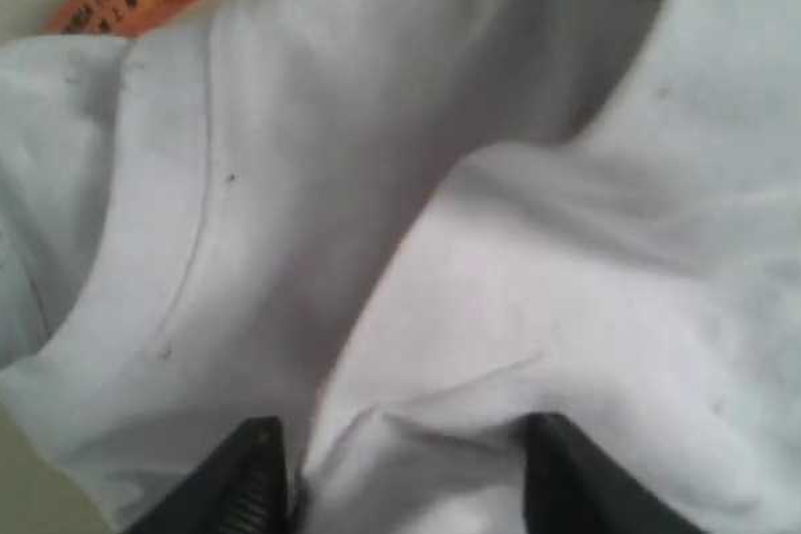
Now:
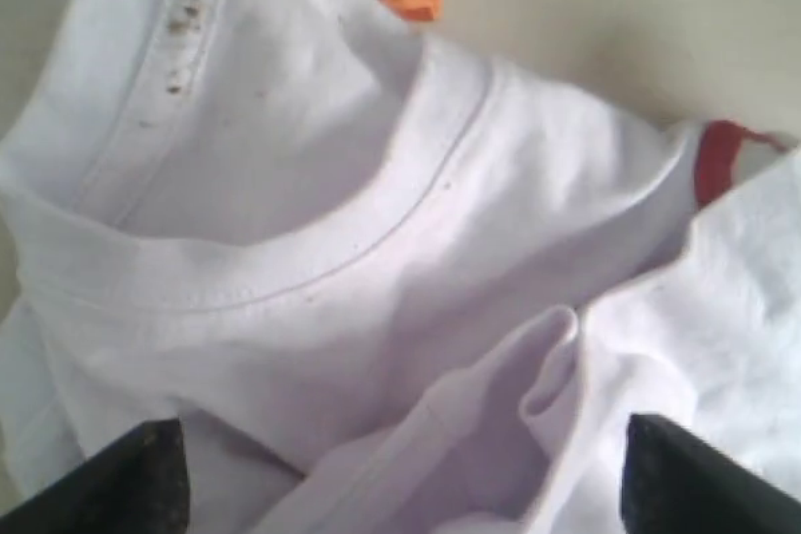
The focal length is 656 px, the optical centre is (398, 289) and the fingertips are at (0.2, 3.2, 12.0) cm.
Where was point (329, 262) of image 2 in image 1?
[153, 319]
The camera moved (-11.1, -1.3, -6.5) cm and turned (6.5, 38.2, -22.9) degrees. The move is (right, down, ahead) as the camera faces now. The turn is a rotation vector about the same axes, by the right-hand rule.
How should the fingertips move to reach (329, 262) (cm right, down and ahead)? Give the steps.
In image 1: (153, 319)
Lens distortion: small
Without the rotation = (153, 319) rotated by (-6.5, -38.2, 22.9) degrees = (-667, 135)
Shift in x = -667 − 329 = -996 px
Pixels from centre = -667 − 398 = -1065 px
Depth = (focal length × move right − pixels from centre × move ahead) ÷ shift = (656 × (-11.1) − (-1065) × (-6.5)) ÷ (-996) = (-7281.6 − 6922.5) ÷ (-996) = -14204.1 ÷ (-996) = 14.3 cm
Right of the camera = (x − centre x) × depth ÷ focal length = (329 − 398) × 14.3 ÷ 656 = -1.5 cm
Down from the camera = (y − centre y) × depth ÷ focal length = (262 − 289) × 14.3 ÷ 656 = -0.6 cm
Offset = (right, down, depth) − fingertips = (-1.5, -0.6, 14.3) − (0.2, 3.2, 12.0) = (-1.7, -3.8, 2.3) cm
If I closed now, would that point be between the fingertips? no
